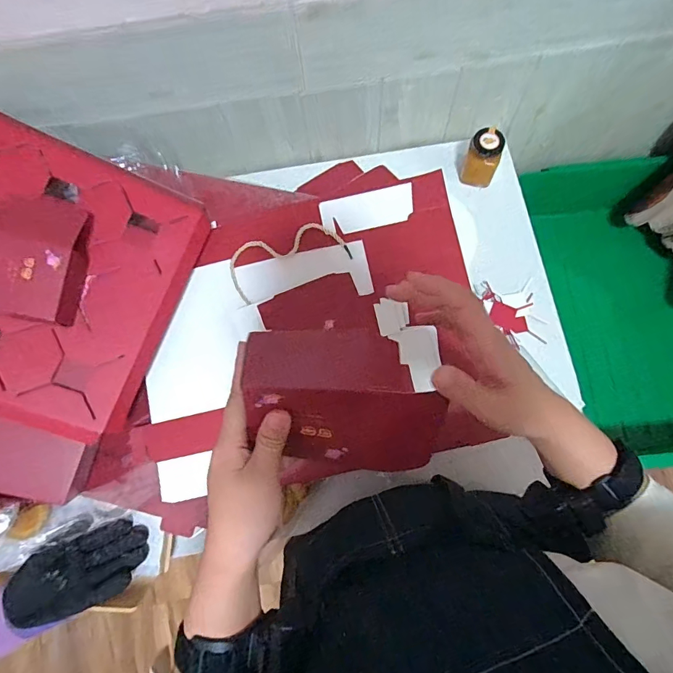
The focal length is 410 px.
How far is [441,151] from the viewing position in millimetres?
732

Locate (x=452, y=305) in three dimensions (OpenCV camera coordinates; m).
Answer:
(0.081, -0.019, 0.286)

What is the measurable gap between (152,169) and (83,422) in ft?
1.212

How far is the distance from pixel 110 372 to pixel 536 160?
847 mm

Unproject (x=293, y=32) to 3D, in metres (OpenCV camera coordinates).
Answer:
(-0.051, -0.371, 0.553)

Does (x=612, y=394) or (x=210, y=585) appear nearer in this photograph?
(x=210, y=585)

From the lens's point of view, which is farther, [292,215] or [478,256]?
[478,256]

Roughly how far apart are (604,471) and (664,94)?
2.525ft

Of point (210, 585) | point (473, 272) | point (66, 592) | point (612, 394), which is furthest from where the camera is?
point (612, 394)

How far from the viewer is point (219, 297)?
59.3 centimetres

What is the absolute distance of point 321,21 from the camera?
0.543 metres

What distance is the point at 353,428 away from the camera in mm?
316

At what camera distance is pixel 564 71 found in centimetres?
65.7

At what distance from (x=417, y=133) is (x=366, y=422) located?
58.4 centimetres

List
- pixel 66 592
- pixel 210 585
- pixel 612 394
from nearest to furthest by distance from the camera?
pixel 210 585, pixel 66 592, pixel 612 394

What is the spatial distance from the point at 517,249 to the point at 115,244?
588mm

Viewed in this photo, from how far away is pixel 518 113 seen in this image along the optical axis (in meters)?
0.717

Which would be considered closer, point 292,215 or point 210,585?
point 210,585

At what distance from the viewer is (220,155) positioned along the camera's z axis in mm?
709

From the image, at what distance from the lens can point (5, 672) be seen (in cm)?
111.9

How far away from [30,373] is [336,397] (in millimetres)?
413

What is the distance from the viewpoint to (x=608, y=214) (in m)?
0.955

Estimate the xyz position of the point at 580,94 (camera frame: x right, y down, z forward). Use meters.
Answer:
(0.401, -0.390, 0.699)
